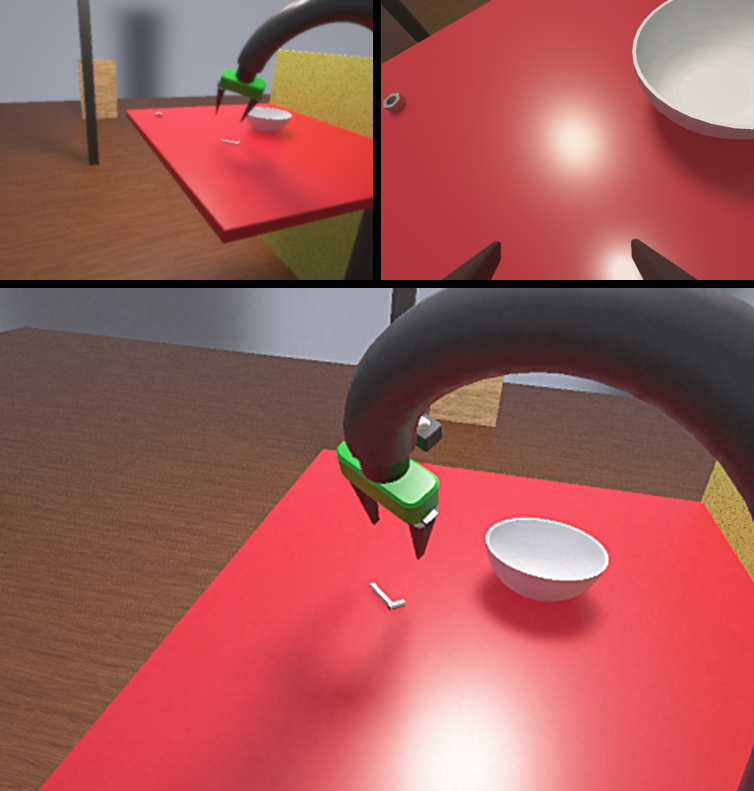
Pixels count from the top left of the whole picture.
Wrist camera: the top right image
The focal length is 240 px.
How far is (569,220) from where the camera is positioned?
0.220m

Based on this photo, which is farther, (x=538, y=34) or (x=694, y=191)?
(x=538, y=34)

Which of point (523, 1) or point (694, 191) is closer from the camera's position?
point (694, 191)

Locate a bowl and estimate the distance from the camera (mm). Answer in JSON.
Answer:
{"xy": [700, 64], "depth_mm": 261}

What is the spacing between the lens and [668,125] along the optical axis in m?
0.242

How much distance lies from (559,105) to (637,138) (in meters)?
0.101

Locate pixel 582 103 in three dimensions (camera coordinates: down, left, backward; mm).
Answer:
(-43, -18, -279)

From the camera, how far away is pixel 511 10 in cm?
40.8

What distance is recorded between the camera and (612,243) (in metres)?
0.202

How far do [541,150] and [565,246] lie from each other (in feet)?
0.335

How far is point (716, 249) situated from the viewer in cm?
18.4

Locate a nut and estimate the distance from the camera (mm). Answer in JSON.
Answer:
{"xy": [396, 105], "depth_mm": 341}

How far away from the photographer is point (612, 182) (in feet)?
0.745

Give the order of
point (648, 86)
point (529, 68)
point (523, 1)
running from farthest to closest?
point (523, 1) → point (529, 68) → point (648, 86)

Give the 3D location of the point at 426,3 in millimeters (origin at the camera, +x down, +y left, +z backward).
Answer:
(-1305, 1349, -2253)

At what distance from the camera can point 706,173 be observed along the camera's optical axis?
21.1 centimetres

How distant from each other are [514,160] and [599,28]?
221 millimetres

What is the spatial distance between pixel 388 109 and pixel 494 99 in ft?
0.543

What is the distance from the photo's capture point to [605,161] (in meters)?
0.239
